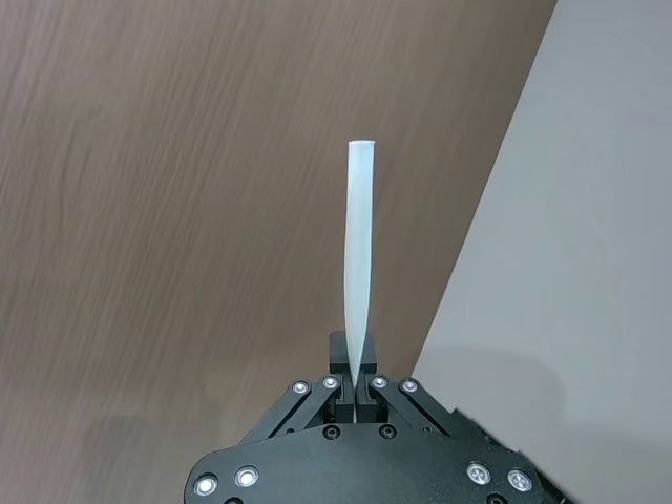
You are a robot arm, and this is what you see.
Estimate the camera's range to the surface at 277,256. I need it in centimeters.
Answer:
about 42.9 cm
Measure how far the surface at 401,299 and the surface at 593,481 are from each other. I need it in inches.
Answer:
about 15.7 in
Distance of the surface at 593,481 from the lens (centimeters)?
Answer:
about 62.5 cm
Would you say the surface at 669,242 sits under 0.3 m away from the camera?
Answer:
no
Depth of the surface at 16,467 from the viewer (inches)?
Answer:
about 12.0 in
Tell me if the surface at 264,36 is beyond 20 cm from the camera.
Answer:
yes
